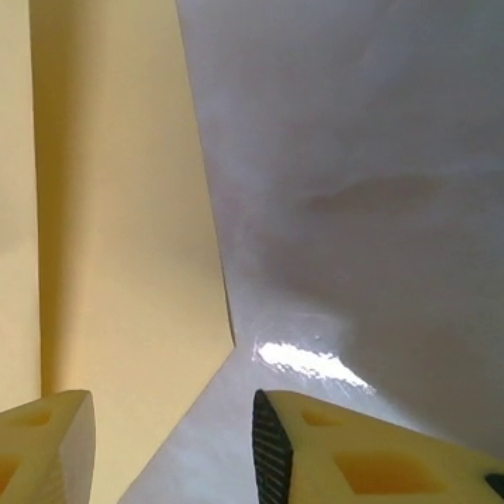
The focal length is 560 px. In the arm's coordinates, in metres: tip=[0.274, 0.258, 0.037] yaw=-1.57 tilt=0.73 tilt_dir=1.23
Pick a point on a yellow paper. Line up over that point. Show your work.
Yellow paper: pixel (133, 289)
Spot straight below the gripper: (262, 357)
Gap right in the image ≈ -0.035 m
Gap up in the image ≈ 0.007 m
Image right, in the arm's axes = (cos(yaw), sin(yaw)) = (cos(-1.57), sin(-1.57)) = (0.001, -1.000)
Image up, in the arm's axes = (-sin(yaw), cos(yaw)) = (1.000, 0.001)
Move = gap right × image right + gap up × image up = -0.035 × (0.001, -1.000) + 0.007 × (1.000, 0.001) = (0.007, 0.035) m
New position = tip + move = (0.274, 0.258) + (0.007, 0.035) = (0.281, 0.293) m
Length of the move = √(0.007² + 0.035²) = 0.036 m
Already lined up (within 0.02 m)? 0.036 ≥ 0.02, so no
